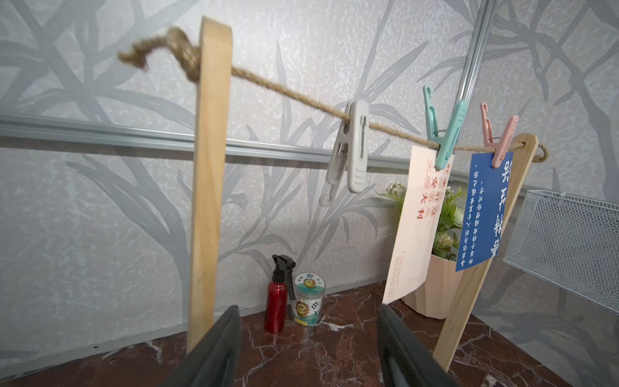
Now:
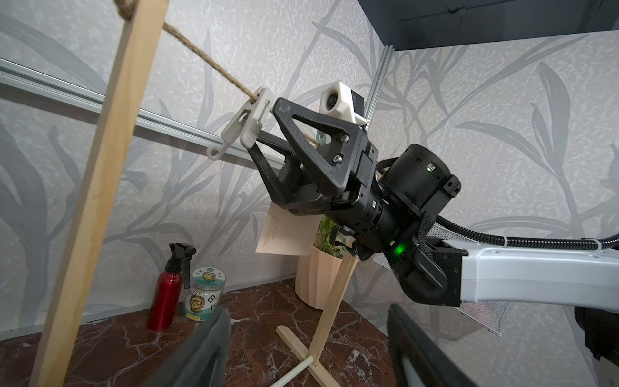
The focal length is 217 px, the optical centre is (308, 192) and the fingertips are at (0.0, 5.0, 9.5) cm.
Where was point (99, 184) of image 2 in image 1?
[200, 267]
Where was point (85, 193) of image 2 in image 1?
[191, 277]
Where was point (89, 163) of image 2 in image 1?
[191, 247]
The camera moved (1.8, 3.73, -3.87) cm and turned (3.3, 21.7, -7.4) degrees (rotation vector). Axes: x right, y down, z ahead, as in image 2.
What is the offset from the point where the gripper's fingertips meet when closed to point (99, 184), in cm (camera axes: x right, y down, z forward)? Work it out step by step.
Same point in image 1: (200, 267)
Lens distortion: small
With the camera's turn undone = (200, 267) rotated by (-3.3, -21.7, 7.4) degrees = (45, 285)
Parallax in y = 285 − 184 = 101 px
Pixels from centre = 285 − 192 = 93 px
Depth = (focal length × move down − pixels from centre × move ahead) ÷ parallax = (217 × 3.73 − 93 × (-3.87)) ÷ 101 = (809.41 − (-359.91)) ÷ 101 = 1169.32 ÷ 101 = 11.6 cm
Right of the camera = (x − centre x) × depth ÷ focal length = (99 − 308) × 11.6 ÷ 217 = -11.2 cm
Down from the camera = (y − centre y) × depth ÷ focal length = (184 − 192) × 11.6 ÷ 217 = -0.4 cm
From the fingertips = (right, down, depth) − fingertips = (-11.2, -0.4, 11.6) − (0.0, 5.0, 9.5) = (-11.2, -5.4, 2.1) cm
Between the fingers? no
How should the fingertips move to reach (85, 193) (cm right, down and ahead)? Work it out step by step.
Same point in image 1: (191, 277)
Lens distortion: small
With the camera's turn undone = (191, 277) rotated by (-3.3, -21.7, 7.4) degrees = (25, 299)
Parallax in y = 299 − 193 = 106 px
Pixels from centre = 299 − 192 = 107 px
Depth = (focal length × move down − pixels from centre × move ahead) ÷ parallax = (217 × 3.73 − 107 × (-3.87)) ÷ 106 = (809.41 − (-414.09)) ÷ 106 = 1223.5 ÷ 106 = 11.5 cm
Right of the camera = (x − centre x) × depth ÷ focal length = (85 − 308) × 11.5 ÷ 217 = -11.8 cm
Down from the camera = (y − centre y) × depth ÷ focal length = (193 − 192) × 11.5 ÷ 217 = 0.1 cm
From the fingertips = (right, down, depth) − fingertips = (-11.8, 0.1, 11.5) − (0.0, 5.0, 9.5) = (-11.8, -4.9, 2.0) cm
Between the fingers? no
